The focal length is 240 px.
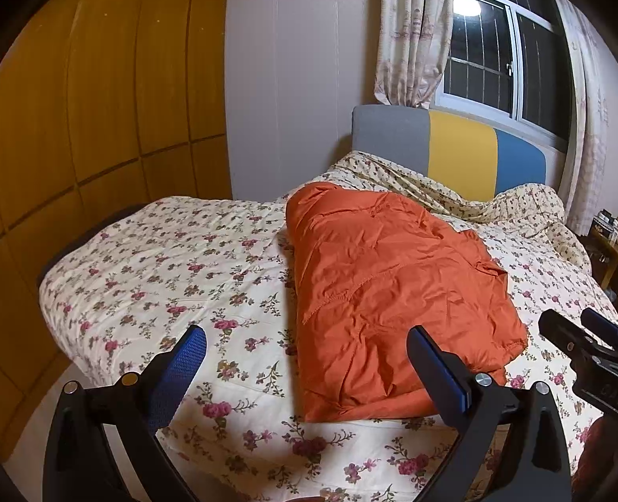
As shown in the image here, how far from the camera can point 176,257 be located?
43.7cm

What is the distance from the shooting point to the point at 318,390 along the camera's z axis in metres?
0.183

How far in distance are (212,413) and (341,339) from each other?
0.160m

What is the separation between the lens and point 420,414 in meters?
0.181

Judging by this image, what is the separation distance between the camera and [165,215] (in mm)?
635

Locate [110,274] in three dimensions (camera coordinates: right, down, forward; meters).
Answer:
(-0.418, 0.043, 0.388)

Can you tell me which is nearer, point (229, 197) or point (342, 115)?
point (342, 115)

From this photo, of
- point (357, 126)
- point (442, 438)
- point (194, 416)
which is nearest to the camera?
point (442, 438)

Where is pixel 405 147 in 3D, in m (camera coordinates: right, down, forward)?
(0.468, -0.508, 1.058)

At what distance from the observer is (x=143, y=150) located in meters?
1.014

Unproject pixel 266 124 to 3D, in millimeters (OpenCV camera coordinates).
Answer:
(-304, -920, 1590)

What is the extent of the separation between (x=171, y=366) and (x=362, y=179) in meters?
1.169

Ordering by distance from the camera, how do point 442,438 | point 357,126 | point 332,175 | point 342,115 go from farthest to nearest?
1. point 342,115
2. point 357,126
3. point 332,175
4. point 442,438

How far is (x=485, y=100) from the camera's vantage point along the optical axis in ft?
3.593

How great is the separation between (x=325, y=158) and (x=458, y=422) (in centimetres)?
165.2

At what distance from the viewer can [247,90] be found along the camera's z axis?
4.888 feet

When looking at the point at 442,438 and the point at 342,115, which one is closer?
the point at 442,438

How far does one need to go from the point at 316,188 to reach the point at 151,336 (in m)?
0.318

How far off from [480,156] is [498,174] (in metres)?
0.129

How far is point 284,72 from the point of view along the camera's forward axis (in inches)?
52.88

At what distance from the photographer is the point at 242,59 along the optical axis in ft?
4.478

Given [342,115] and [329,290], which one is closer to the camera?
[329,290]

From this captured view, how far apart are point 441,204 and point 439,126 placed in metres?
0.402
